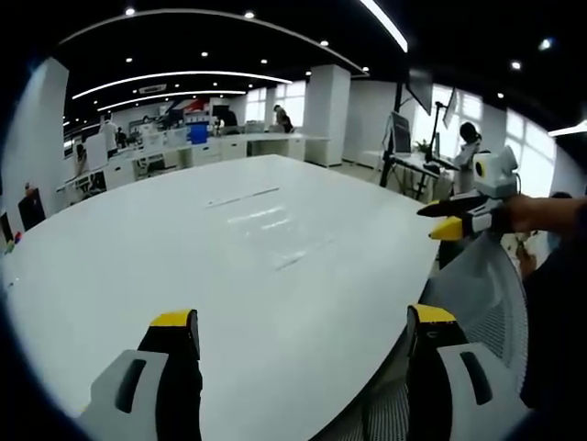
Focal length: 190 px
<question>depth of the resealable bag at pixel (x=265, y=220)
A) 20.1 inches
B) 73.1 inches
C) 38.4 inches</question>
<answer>A) 20.1 inches</answer>
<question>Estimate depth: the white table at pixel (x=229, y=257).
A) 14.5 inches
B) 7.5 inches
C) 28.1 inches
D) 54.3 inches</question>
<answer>A) 14.5 inches</answer>
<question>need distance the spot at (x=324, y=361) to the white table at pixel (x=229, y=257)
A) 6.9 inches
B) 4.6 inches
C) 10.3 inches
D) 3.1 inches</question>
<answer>C) 10.3 inches</answer>
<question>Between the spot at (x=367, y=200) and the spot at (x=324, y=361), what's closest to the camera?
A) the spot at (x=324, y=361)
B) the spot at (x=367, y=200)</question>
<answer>A) the spot at (x=324, y=361)</answer>
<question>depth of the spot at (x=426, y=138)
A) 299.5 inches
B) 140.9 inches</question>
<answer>B) 140.9 inches</answer>
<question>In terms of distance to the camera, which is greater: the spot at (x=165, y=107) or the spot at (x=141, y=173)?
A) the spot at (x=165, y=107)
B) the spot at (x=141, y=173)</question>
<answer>A) the spot at (x=165, y=107)</answer>
